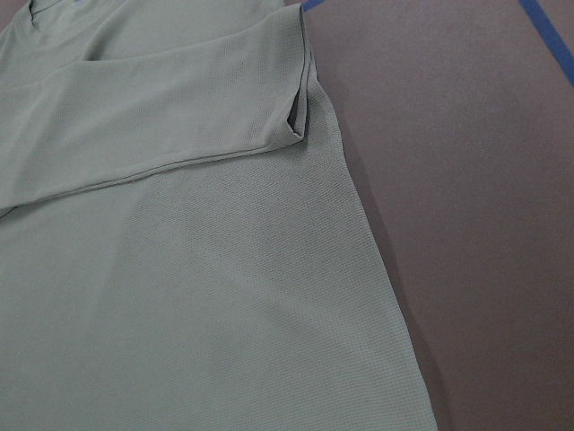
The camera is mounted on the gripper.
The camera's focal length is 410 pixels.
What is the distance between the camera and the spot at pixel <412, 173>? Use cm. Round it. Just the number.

30

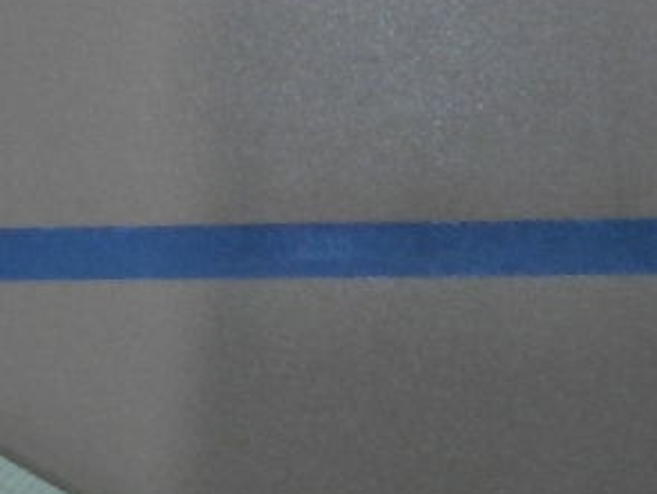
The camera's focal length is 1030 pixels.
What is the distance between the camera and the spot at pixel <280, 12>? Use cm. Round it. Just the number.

20

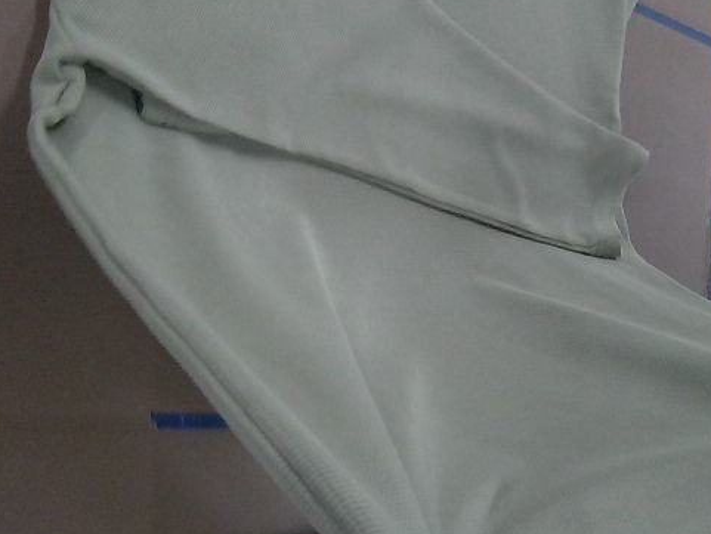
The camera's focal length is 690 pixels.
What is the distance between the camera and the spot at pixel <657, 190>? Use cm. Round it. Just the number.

61

